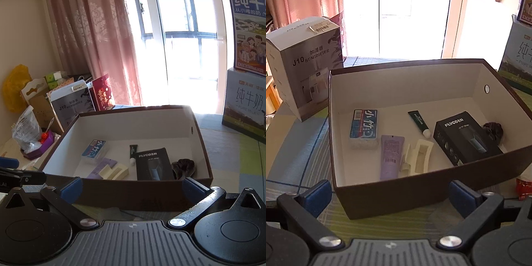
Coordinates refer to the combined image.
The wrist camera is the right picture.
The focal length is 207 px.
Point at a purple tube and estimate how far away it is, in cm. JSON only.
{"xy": [390, 156], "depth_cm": 35.8}
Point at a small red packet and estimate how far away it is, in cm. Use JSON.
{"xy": [526, 187], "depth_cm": 30.9}
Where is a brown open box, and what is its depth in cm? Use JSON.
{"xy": [422, 194], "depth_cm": 27.4}
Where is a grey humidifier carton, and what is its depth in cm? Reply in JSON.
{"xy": [303, 64], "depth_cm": 35.5}
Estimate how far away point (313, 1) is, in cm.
114.5
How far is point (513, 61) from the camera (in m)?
0.503
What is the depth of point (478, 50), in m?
1.061
